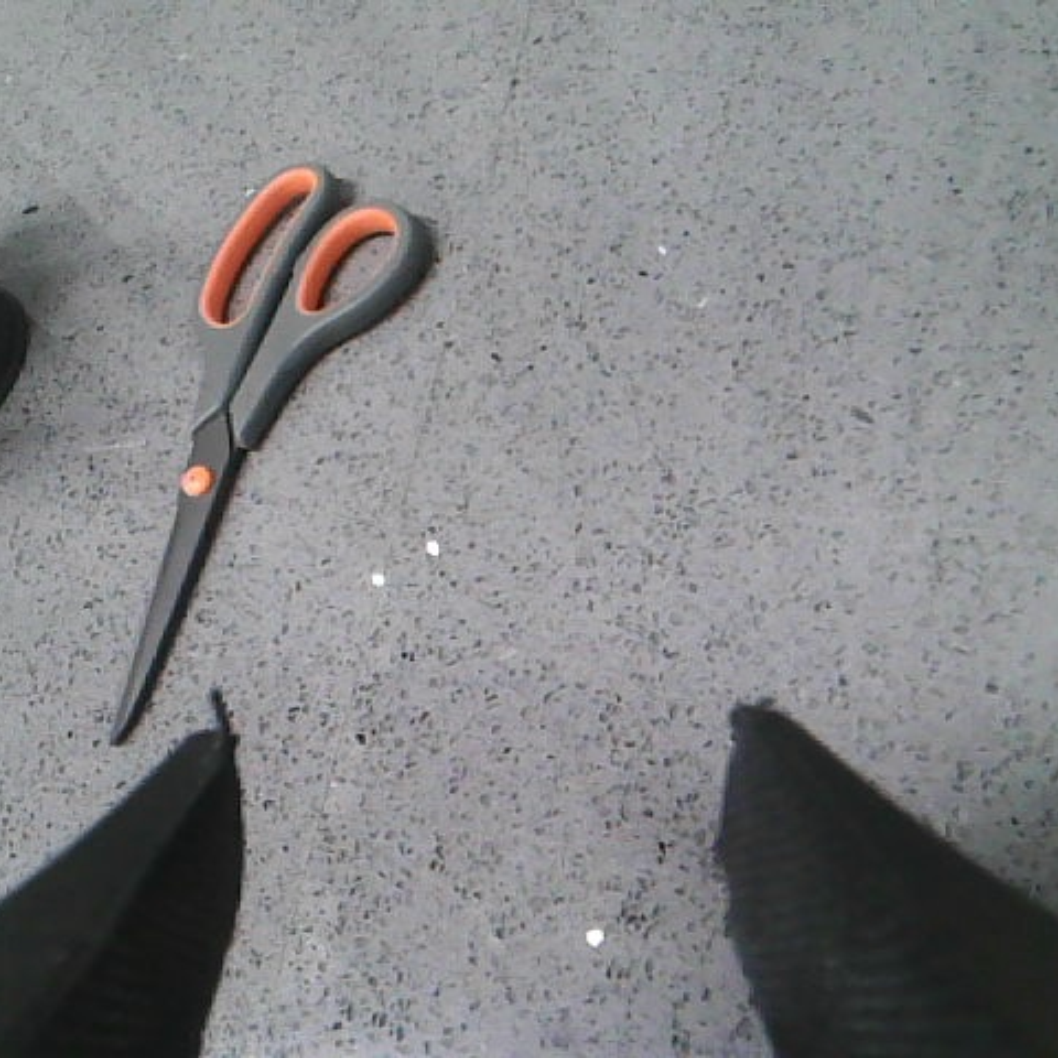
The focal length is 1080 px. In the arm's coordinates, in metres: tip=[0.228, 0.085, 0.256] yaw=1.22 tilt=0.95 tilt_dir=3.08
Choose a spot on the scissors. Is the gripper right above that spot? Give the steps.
Scissors: pixel (263, 351)
Where the gripper would land: (745, 961)
Gap right in the picture ≈ -0.119 m
Gap up in the picture ≈ 0.185 m
Picture right, in the arm's axes = (cos(yaw), sin(yaw)) = (cos(1.22), sin(1.22)) = (0.344, 0.939)
Picture up, in the arm's axes = (-sin(yaw), cos(yaw)) = (-0.939, 0.344)
Move = gap right * picture right + gap up * picture up = -0.119 * (0.344, 0.939) + 0.185 * (-0.939, 0.344) = (-0.215, -0.048) m
Target = tip + move = (0.228, 0.085) + (-0.215, -0.048) = (0.013, 0.037) m
Length of the move = sqrt((-0.215)^2 + (-0.048)^2) = 0.220 m
Lined up (within 0.02 m)? 0.220 >= 0.02, so no
